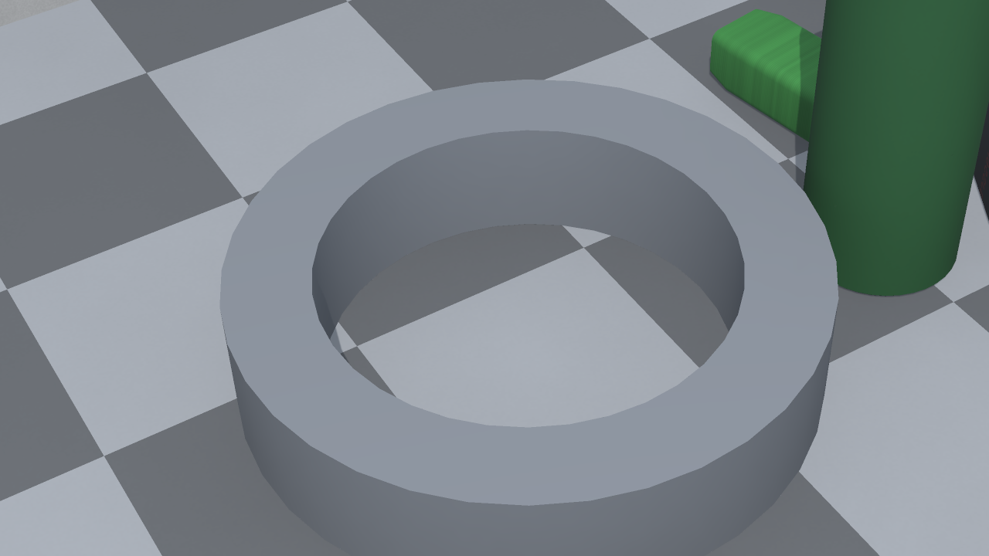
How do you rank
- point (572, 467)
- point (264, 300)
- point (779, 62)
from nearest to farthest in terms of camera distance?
point (572, 467)
point (264, 300)
point (779, 62)

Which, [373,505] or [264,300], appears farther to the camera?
[264,300]

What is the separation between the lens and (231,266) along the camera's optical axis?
0.31 metres

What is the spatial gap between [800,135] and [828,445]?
0.277ft

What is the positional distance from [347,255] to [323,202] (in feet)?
0.04

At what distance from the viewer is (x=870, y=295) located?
33.7 cm

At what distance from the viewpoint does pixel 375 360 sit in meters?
0.33

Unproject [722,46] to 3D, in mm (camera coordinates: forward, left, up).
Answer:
(377, -49, 49)

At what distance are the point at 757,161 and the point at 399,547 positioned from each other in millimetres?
101

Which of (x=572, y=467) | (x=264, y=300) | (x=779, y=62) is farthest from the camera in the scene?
(x=779, y=62)

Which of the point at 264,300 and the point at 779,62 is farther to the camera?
the point at 779,62

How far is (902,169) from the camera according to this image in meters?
0.31

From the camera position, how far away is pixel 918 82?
301 millimetres

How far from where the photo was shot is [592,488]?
274 millimetres

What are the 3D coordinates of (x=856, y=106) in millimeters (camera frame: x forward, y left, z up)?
(310, -63, 30)

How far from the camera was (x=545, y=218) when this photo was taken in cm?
35.3

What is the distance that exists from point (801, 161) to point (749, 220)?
54mm

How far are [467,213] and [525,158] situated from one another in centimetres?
1.7

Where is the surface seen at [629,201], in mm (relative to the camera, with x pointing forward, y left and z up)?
(343, -26, 15)

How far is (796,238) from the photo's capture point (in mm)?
314

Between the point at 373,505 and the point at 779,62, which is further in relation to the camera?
the point at 779,62

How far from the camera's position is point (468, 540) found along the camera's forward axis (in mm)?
279

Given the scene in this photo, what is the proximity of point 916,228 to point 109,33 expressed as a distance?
0.628 ft
